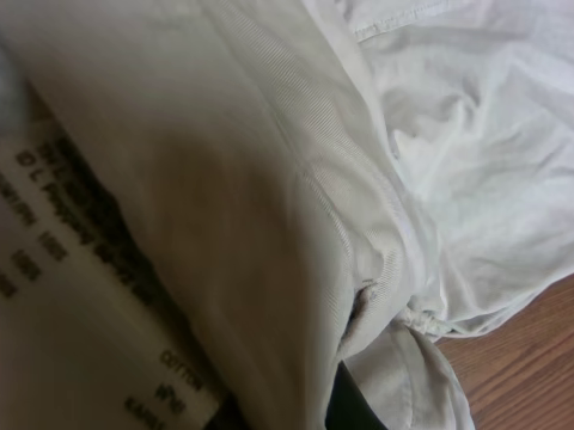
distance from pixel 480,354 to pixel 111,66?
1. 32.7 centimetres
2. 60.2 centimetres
1. 32.7 centimetres
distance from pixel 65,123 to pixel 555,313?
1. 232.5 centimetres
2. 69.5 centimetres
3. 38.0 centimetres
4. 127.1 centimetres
3. 38.0 centimetres
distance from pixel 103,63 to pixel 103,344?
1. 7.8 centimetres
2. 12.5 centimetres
2. 12.5 centimetres
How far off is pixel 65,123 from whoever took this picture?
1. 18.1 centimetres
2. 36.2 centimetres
1. 18.1 centimetres
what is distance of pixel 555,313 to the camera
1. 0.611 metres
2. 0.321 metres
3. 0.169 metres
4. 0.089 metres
2. 0.321 metres
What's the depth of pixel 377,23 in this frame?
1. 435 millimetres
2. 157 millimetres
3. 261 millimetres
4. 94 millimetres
3. 261 millimetres
